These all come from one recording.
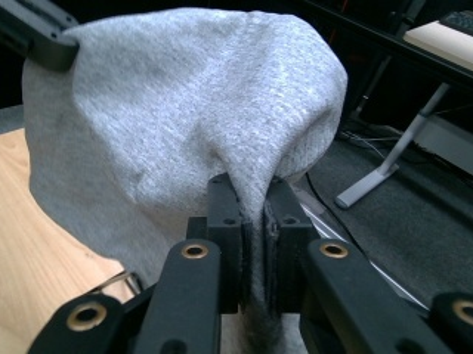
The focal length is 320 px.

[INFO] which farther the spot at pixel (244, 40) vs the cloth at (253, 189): spot at pixel (244, 40)
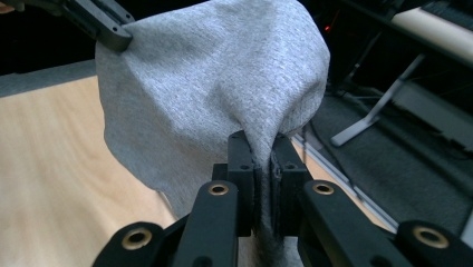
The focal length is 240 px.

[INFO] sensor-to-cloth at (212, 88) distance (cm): 15.0
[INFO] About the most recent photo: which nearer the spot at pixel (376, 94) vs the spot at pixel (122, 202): spot at pixel (122, 202)
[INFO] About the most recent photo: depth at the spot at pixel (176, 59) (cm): 17.1
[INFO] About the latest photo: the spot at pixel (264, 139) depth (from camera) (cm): 9.1
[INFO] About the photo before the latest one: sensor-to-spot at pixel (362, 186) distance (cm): 155.1
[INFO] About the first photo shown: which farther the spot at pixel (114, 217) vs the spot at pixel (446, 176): spot at pixel (446, 176)
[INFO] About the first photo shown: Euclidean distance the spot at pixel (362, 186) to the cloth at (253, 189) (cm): 157.4
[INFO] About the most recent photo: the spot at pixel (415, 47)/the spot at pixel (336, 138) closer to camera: spot at pixel (415, 47)
